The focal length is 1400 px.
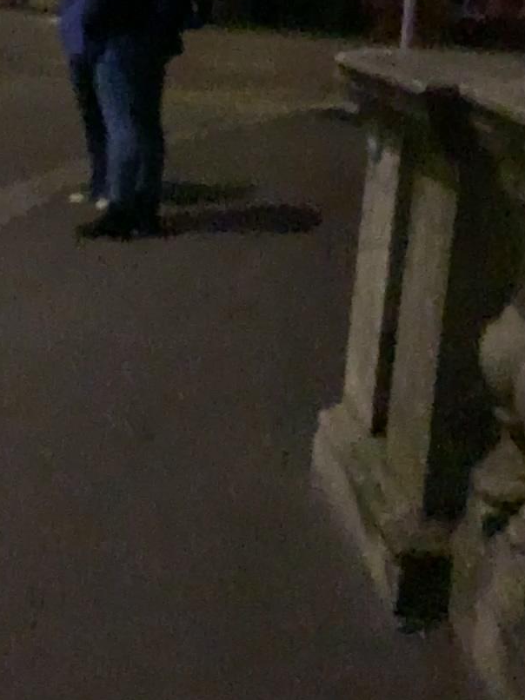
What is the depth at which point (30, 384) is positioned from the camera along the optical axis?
13.6 ft

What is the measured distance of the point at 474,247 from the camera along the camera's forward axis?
2.61m

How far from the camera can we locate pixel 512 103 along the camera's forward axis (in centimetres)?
225

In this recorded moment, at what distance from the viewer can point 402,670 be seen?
266 centimetres

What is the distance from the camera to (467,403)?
2709mm

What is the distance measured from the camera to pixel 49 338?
4649 mm

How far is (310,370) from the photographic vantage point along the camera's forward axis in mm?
4449

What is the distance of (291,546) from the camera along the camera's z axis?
10.3 ft

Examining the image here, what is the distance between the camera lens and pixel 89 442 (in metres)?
3.69
